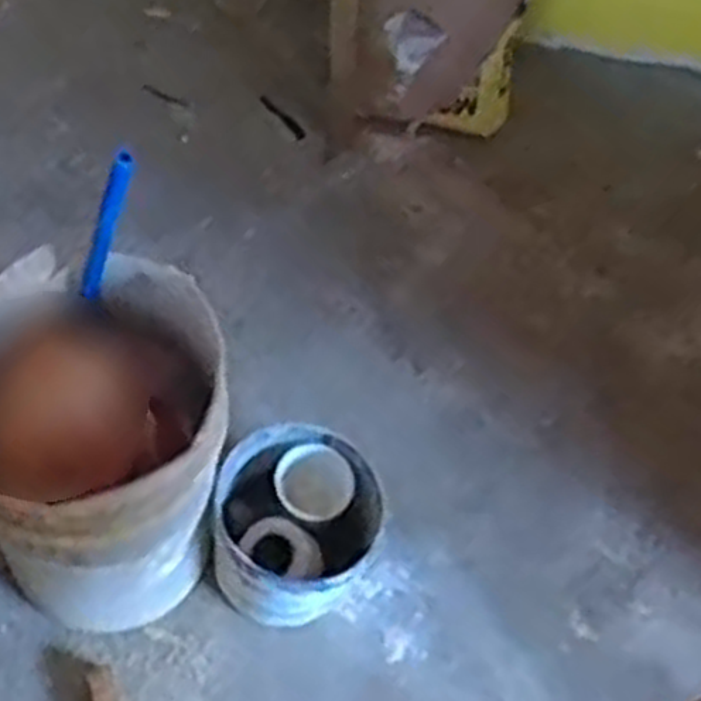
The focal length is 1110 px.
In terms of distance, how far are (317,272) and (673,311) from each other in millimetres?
555

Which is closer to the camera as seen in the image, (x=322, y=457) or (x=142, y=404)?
(x=142, y=404)

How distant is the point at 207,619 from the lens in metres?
1.416

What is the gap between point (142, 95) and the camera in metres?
1.891

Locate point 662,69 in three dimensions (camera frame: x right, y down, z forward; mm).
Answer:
(554, -504, 2045)

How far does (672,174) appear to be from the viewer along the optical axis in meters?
2.078

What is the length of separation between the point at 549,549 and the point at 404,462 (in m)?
0.216

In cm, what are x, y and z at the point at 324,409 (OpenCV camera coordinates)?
(-3.9, 8.3, 160.2)

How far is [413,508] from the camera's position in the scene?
4.953 feet

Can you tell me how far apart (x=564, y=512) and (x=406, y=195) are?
0.570 meters

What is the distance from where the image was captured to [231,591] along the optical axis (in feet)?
4.705

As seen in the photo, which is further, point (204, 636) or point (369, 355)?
point (369, 355)

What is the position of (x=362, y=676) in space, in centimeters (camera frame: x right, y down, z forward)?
(1.2, 40.3, 141.7)

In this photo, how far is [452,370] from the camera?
5.774ft

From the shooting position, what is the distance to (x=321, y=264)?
1.759 meters

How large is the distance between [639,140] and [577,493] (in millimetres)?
809

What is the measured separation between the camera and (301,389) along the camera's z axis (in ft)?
5.270

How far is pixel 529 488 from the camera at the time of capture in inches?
62.12

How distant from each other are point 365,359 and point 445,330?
6.94 inches

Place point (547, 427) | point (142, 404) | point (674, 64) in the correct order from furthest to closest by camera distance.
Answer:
point (674, 64)
point (547, 427)
point (142, 404)

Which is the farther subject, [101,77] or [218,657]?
[101,77]

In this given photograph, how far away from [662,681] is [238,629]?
521 mm

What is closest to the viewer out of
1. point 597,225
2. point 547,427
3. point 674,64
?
point 547,427
